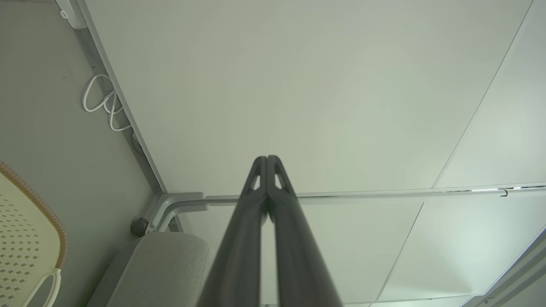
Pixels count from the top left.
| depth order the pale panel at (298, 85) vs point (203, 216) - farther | point (203, 216) |
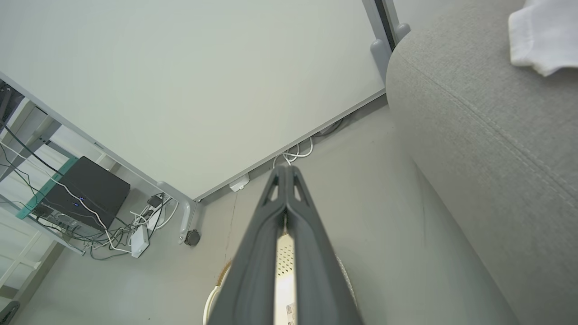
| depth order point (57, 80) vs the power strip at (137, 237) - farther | power strip at (137, 237) |
